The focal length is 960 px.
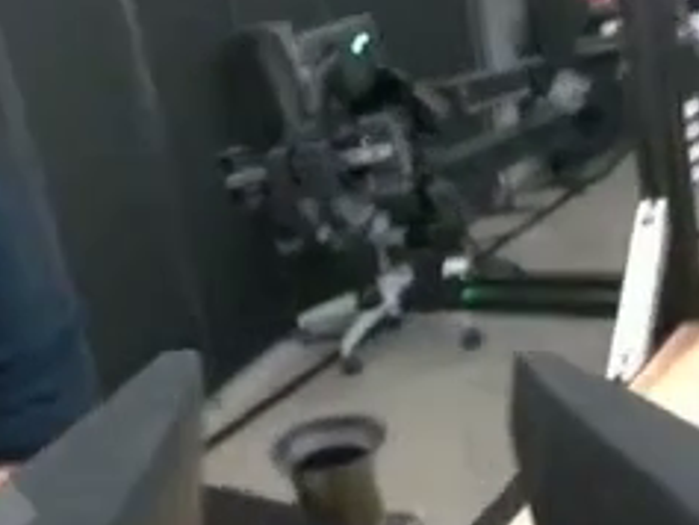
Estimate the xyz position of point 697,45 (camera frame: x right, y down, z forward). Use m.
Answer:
(0.268, -0.168, 0.758)

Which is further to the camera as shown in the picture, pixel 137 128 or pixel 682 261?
pixel 137 128

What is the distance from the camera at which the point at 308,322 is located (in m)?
3.555

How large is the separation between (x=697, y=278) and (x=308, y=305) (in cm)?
279.4

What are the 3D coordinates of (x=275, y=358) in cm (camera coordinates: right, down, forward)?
(-27.4, 34.7, 350.9)

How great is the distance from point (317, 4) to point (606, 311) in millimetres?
2922

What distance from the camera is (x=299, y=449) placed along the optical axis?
10.48 inches

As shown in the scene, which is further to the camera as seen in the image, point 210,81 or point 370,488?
point 210,81

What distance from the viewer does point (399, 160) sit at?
816mm

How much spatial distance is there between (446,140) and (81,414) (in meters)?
0.433

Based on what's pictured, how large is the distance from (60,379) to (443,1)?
349.1cm

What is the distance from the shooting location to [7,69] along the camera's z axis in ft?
8.014

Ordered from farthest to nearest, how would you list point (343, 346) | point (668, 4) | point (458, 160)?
1. point (343, 346)
2. point (458, 160)
3. point (668, 4)

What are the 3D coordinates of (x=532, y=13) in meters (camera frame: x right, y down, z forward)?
(0.750, -1.033, 4.006)

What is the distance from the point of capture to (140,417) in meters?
0.085

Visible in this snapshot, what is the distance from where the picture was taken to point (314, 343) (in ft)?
11.698

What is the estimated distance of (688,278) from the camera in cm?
81.1

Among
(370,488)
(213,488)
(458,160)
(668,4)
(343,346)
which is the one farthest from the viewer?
(343,346)

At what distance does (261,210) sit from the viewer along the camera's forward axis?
2.874ft

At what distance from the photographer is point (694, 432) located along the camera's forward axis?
8.6 cm

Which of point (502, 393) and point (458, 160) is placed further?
point (502, 393)

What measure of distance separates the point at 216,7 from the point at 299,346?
1.256 meters

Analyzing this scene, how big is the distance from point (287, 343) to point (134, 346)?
0.878m
